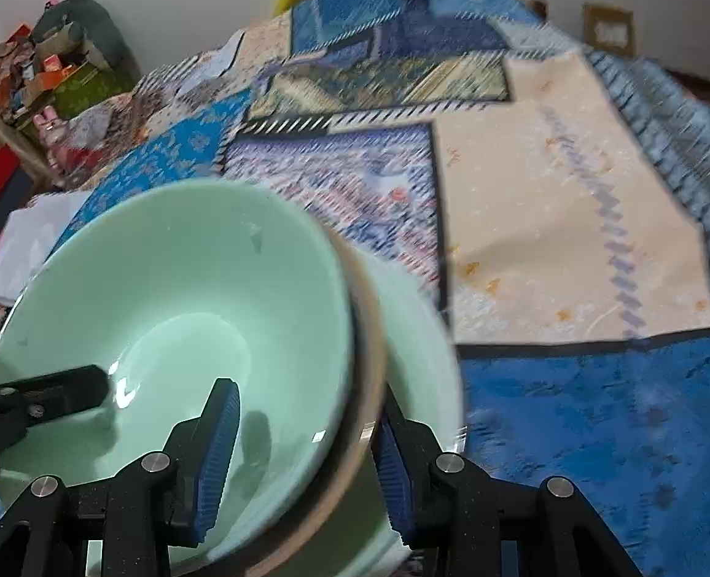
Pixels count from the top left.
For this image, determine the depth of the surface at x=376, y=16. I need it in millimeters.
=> Around 566 millimetres.
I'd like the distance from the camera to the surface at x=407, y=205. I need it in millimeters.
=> Around 219 millimetres.
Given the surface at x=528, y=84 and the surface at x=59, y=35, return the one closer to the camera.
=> The surface at x=528, y=84.
